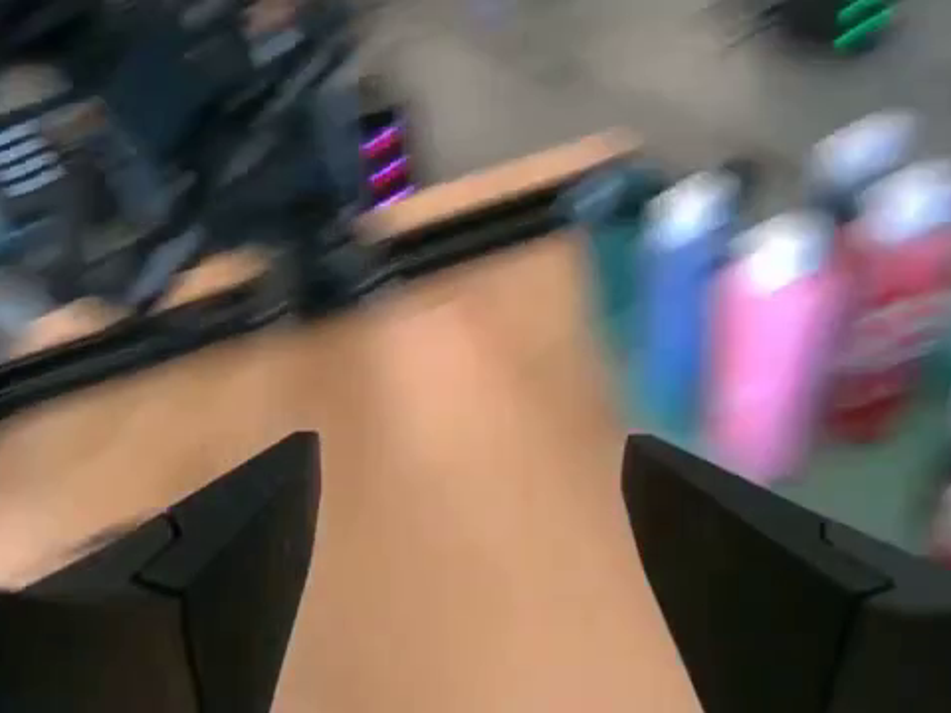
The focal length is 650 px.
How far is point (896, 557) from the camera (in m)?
0.067
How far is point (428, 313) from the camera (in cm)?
60.2
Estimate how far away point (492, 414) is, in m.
0.484
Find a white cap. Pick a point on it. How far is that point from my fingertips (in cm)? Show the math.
Where the fingertips would meet: pixel (481, 462), depth ≈ 10.9 cm
White cap: pixel (692, 208), depth ≈ 34.6 cm
Forward = object depth - fingertip depth = 34.6 - 10.9 = 23.7 cm
Right of the fingertips ≈ 13.7 cm
Down from the fingertips ≈ -9.6 cm
Straight-line distance = √(forward² + right² + down²) = √(23.7² + 13.7² + (-9.6)²) = 29.0 cm
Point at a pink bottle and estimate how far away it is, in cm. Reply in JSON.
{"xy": [781, 288], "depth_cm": 30.6}
